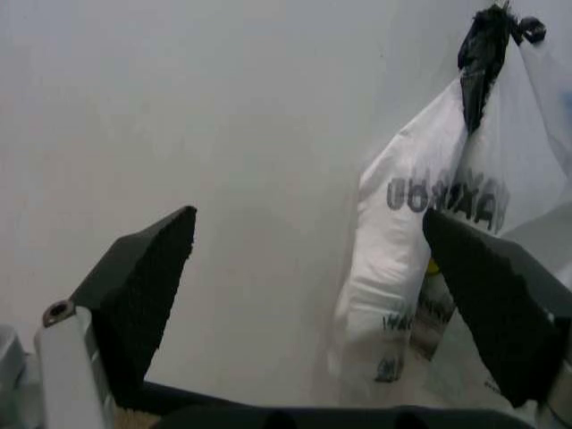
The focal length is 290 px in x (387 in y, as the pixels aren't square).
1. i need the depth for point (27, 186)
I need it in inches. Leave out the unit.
17.0
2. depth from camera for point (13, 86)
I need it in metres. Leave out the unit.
0.407
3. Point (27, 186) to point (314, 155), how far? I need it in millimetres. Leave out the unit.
431
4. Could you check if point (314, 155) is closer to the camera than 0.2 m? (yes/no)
No.
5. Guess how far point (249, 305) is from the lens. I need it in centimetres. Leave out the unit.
45.9
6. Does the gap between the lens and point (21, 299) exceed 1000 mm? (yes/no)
No.
